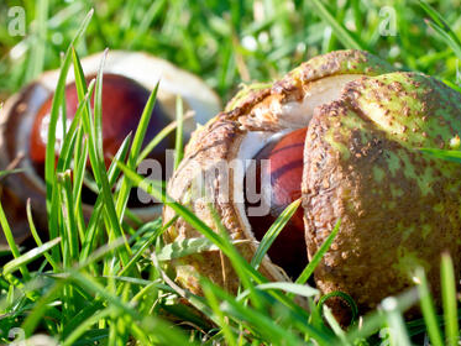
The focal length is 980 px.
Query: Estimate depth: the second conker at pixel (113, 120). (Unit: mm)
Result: Looks like 220 millimeters.
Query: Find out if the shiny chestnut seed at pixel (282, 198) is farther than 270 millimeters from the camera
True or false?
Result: false
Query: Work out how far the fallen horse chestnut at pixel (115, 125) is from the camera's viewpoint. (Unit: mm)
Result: 219 millimeters, roughly.
